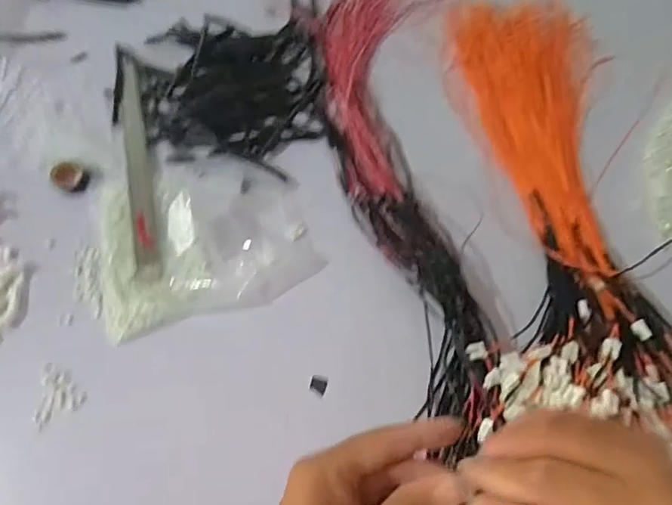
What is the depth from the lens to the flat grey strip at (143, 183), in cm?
62.8
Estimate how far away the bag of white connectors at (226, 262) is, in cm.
57.9
